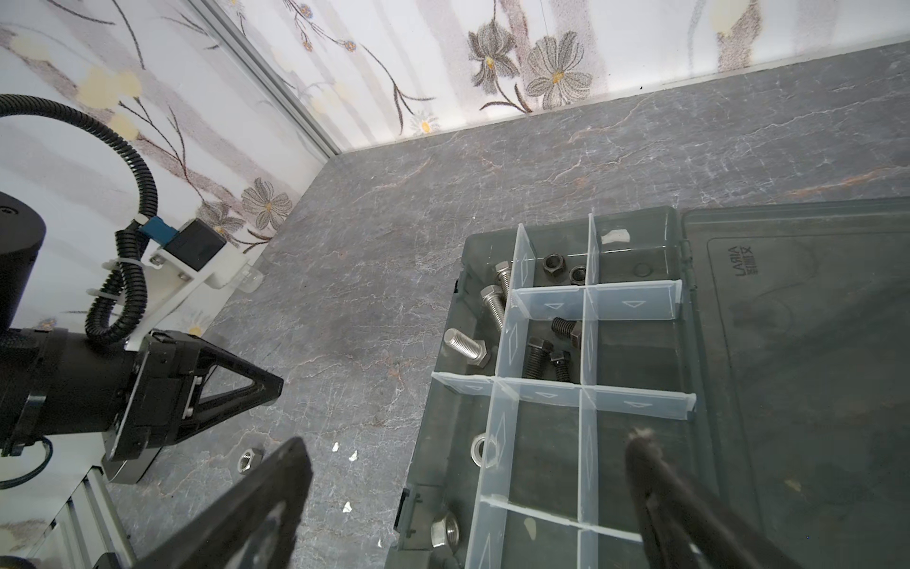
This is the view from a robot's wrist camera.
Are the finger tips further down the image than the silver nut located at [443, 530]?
No.
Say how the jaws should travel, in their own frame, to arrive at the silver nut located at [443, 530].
Shift 1.4 centimetres left, 17.1 centimetres down and 6.9 centimetres forward.
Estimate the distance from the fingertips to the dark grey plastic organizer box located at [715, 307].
About 25.1 centimetres straight-line.
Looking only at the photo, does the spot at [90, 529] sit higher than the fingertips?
No.
